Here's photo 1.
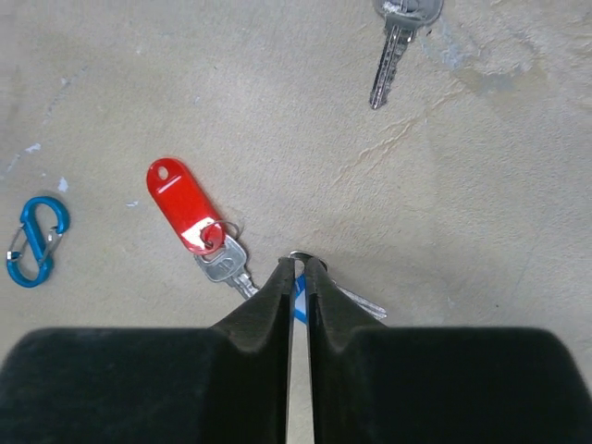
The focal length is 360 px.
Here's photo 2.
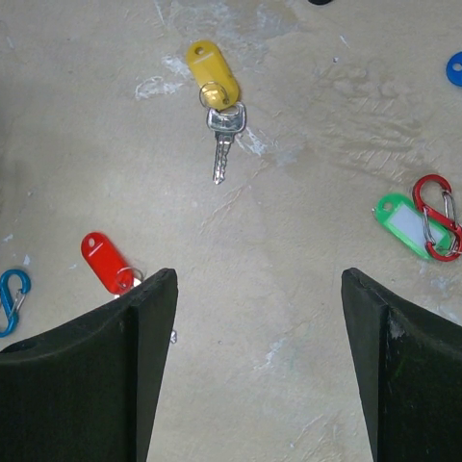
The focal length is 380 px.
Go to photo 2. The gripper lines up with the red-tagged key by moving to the left.
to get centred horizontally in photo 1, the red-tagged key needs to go right.
